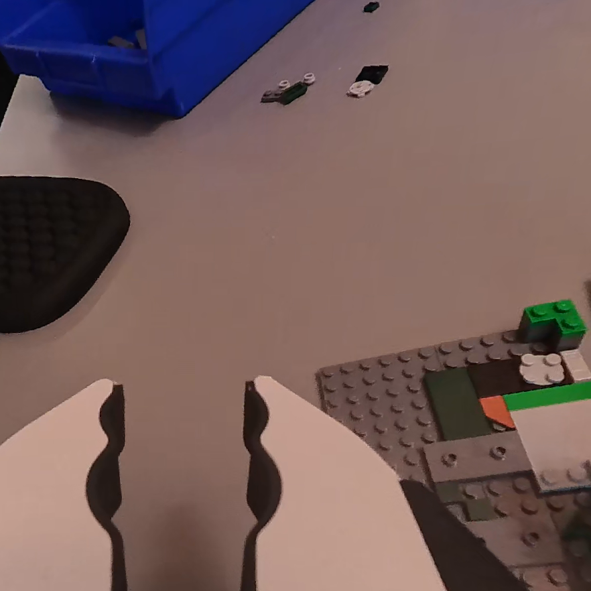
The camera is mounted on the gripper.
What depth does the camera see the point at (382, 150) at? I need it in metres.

Roughly 0.361m

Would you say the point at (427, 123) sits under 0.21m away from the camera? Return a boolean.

False

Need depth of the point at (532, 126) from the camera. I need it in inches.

Roughly 13.8in

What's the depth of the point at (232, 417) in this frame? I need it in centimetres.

Roughly 23.9cm

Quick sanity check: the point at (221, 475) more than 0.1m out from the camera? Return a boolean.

True

